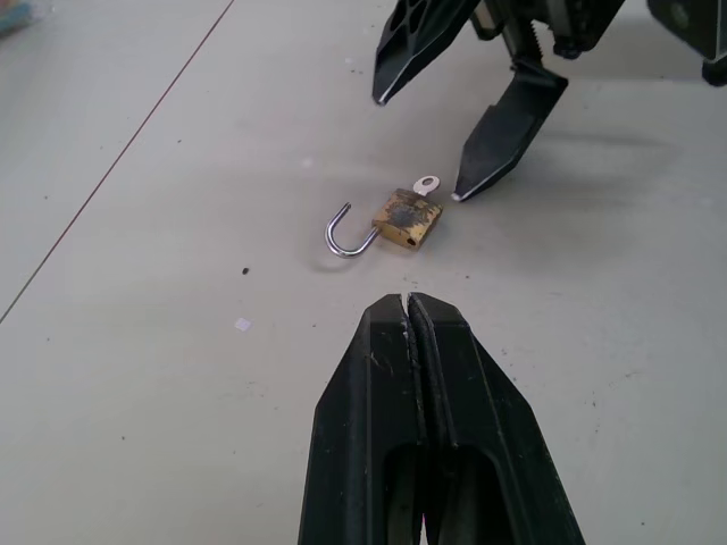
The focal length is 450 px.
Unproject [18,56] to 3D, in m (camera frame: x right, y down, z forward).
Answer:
(-0.231, -0.146, 0.296)

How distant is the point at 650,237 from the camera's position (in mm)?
195

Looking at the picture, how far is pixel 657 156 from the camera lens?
0.719ft

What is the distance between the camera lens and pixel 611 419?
0.155 m

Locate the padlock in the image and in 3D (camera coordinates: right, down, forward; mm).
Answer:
(409,219), at (20, -24, 198)

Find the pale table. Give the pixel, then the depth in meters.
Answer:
(170, 342), 0.178 meters

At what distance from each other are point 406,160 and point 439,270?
6.6cm

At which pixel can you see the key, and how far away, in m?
(426, 184), 0.219 m

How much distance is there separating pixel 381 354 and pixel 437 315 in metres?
0.015

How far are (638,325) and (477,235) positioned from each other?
0.073 meters

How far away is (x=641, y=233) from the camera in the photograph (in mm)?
196

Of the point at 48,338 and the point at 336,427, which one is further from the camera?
the point at 48,338

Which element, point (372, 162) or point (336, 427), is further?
point (372, 162)

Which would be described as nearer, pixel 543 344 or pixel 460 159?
pixel 543 344

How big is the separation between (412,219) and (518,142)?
0.058 m

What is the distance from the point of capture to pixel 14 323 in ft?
0.618

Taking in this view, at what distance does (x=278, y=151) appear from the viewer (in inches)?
9.24

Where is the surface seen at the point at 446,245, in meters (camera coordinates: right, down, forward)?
(0.037, -0.013, 0.200)

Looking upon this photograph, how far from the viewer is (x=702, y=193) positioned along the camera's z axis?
20.7cm

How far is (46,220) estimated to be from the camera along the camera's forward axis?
0.716 ft
